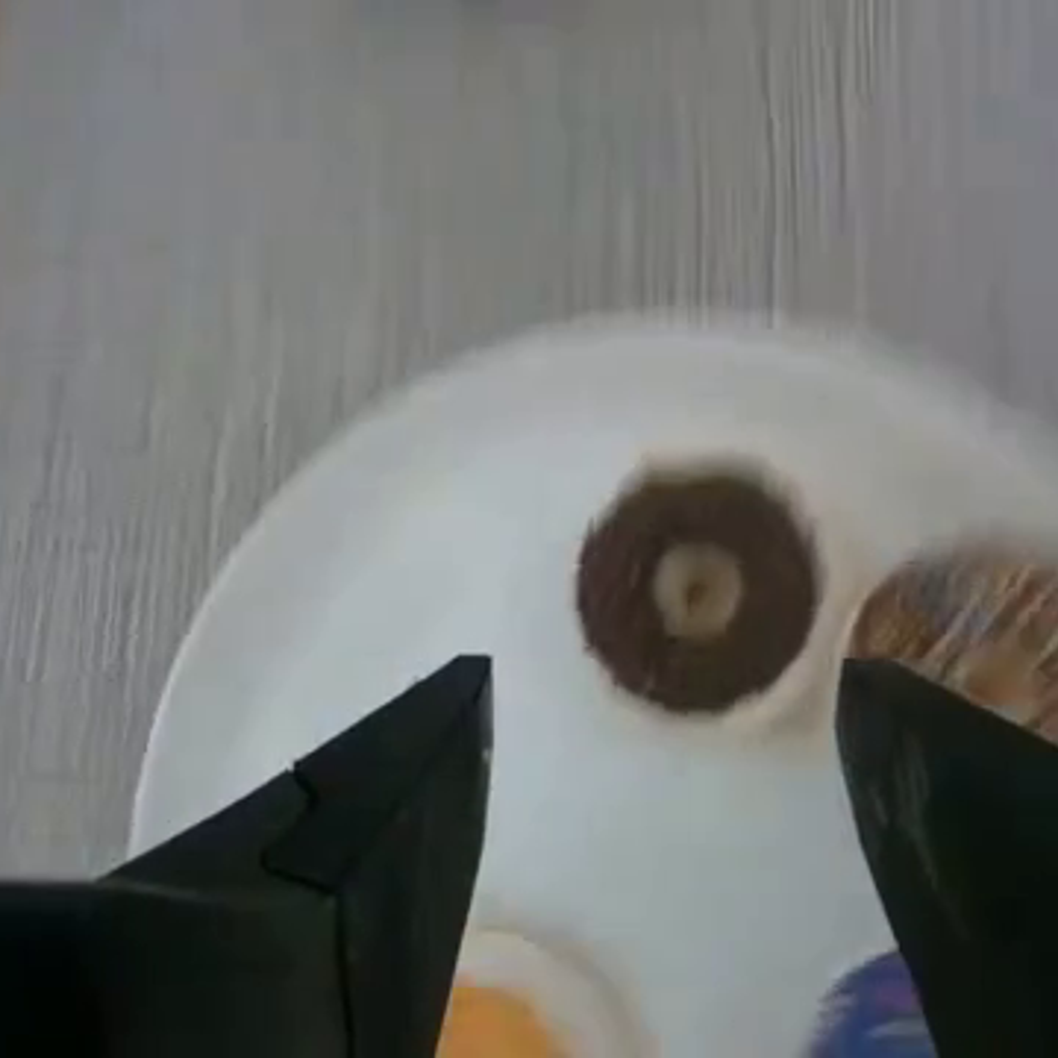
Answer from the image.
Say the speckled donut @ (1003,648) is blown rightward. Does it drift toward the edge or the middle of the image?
The edge.
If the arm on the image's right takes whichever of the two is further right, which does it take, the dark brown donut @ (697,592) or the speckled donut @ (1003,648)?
The speckled donut.
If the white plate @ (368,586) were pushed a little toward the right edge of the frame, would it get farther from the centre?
No.
